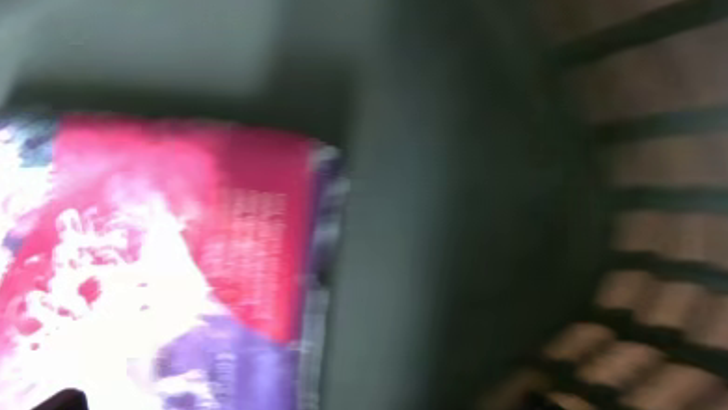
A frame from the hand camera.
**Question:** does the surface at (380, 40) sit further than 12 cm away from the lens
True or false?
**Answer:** True

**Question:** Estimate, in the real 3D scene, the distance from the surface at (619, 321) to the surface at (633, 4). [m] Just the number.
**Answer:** 0.118

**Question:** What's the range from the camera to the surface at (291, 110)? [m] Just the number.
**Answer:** 0.238

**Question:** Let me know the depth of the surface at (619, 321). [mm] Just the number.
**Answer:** 248

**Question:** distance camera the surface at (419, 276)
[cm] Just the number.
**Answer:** 25.4

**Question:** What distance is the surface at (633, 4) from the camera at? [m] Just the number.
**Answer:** 0.216

